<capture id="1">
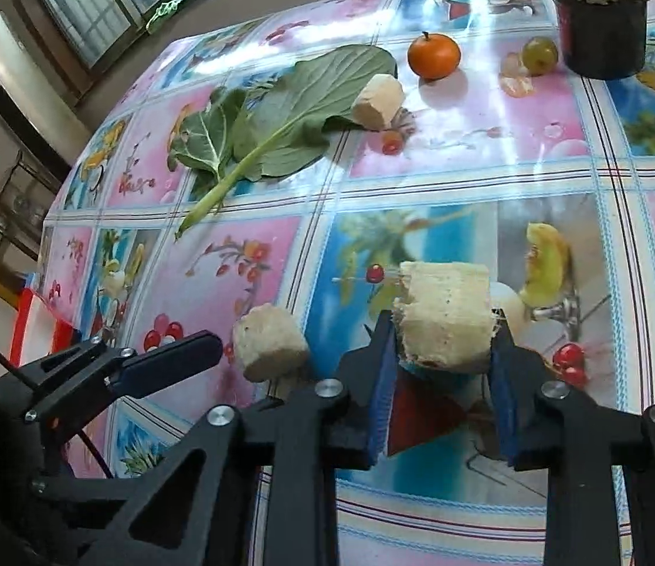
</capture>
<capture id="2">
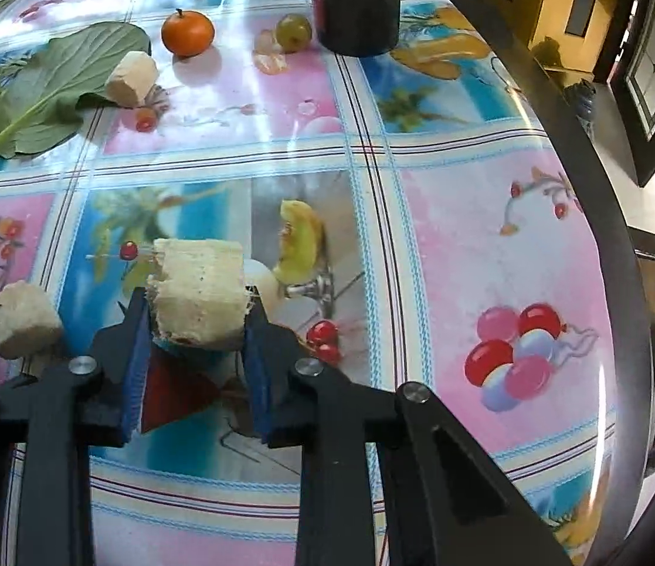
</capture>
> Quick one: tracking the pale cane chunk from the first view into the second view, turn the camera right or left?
left
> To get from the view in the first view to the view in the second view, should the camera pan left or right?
right
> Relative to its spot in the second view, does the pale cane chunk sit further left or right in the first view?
right
